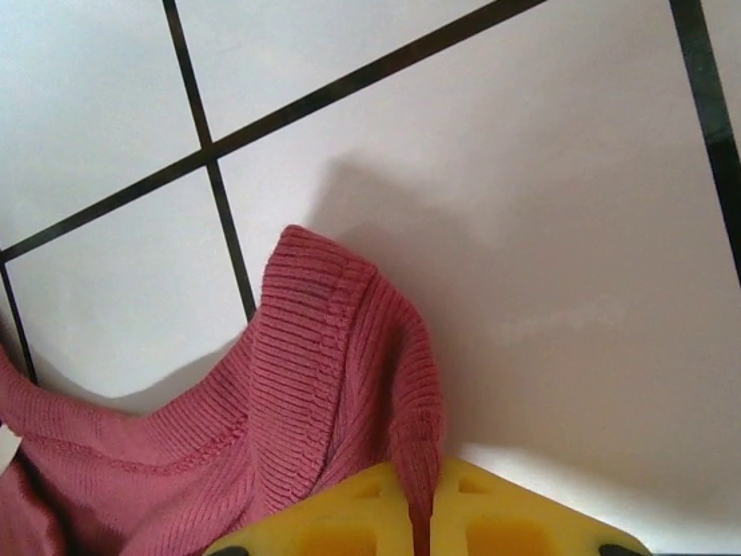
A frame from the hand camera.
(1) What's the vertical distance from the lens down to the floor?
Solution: 9.4 centimetres.
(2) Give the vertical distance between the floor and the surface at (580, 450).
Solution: 0.0 centimetres.
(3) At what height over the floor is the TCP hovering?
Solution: 1.5 centimetres.
